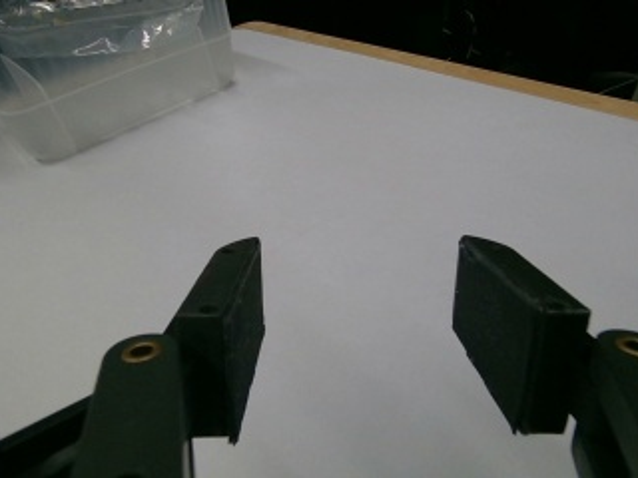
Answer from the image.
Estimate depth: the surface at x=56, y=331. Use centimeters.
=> about 23.2 centimeters
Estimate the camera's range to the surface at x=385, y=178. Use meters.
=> about 0.306 meters
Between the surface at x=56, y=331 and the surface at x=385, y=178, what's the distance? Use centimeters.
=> about 22.3 centimeters
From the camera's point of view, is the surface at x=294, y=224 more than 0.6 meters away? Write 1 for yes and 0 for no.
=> 0
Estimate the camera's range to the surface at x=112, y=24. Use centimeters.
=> about 43.8 centimeters
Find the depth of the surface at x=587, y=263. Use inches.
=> about 9.0 inches
